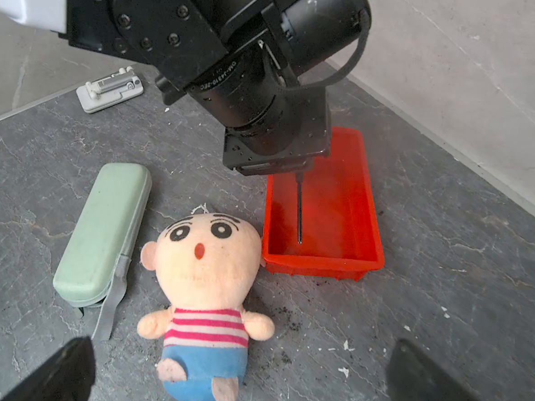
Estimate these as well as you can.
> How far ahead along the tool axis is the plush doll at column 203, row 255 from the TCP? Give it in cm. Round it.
18 cm
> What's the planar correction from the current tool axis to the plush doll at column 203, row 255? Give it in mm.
left by 37 mm, down by 118 mm
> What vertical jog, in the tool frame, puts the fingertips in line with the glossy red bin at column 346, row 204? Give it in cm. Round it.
down by 14 cm
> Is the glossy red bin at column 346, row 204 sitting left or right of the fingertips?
right
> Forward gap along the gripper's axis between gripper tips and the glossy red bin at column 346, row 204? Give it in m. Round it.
0.31 m
